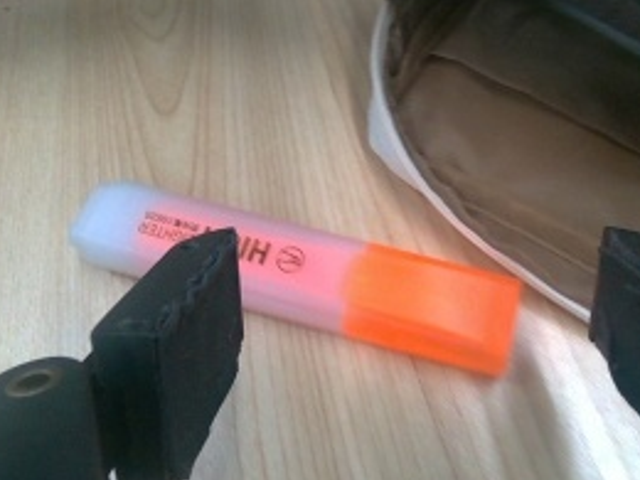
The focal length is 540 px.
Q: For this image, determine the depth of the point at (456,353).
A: The depth is 12.4 centimeters.
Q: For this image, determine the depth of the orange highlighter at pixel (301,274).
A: The depth is 13.5 centimeters.
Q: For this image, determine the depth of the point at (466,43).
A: The depth is 16.0 centimeters.
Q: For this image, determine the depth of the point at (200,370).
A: The depth is 8.0 centimeters.
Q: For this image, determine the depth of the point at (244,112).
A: The depth is 17.8 centimeters.
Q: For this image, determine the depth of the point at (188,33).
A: The depth is 20.0 centimeters.
